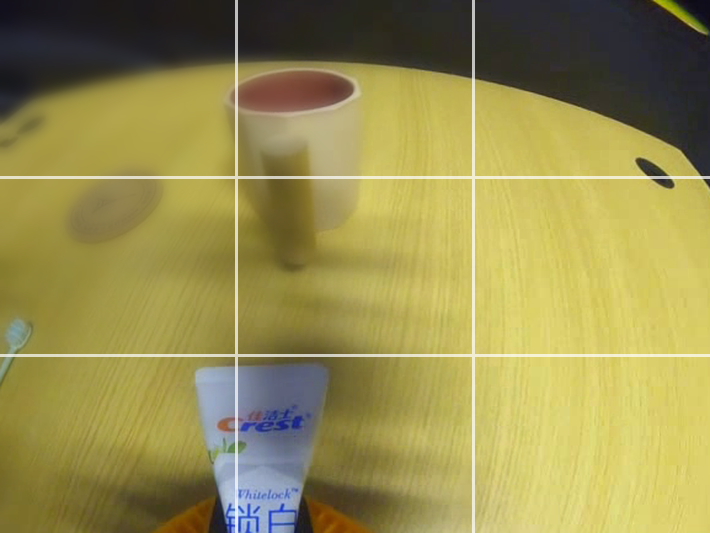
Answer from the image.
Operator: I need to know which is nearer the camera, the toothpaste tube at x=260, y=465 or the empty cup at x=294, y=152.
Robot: toothpaste tube
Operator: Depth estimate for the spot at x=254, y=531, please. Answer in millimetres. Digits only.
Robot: 100
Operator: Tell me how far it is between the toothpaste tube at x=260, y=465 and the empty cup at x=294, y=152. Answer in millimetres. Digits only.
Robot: 147
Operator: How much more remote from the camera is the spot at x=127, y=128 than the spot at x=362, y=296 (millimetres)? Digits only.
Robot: 148
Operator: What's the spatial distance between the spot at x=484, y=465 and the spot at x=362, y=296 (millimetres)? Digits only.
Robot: 129
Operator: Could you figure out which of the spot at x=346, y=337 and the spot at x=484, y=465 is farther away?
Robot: spot at x=346, y=337
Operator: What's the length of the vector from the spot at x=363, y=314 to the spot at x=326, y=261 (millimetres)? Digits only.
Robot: 48
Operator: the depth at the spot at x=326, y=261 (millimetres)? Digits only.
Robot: 252
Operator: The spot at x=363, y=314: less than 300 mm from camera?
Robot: yes
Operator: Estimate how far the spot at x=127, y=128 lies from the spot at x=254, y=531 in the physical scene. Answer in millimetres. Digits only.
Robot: 466
